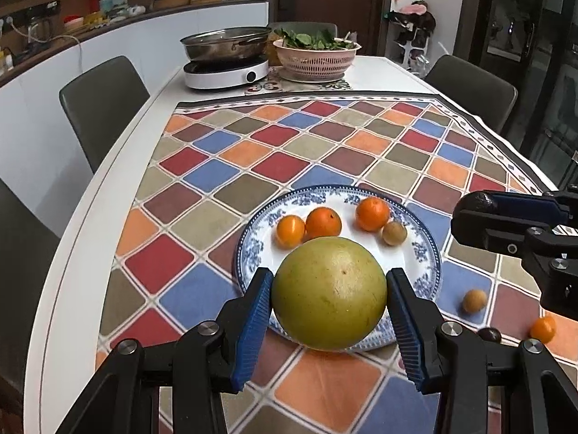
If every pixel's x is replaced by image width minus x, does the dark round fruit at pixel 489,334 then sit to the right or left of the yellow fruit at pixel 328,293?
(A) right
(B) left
(B) left
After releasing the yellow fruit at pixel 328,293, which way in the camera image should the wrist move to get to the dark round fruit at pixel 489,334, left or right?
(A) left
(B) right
(B) right
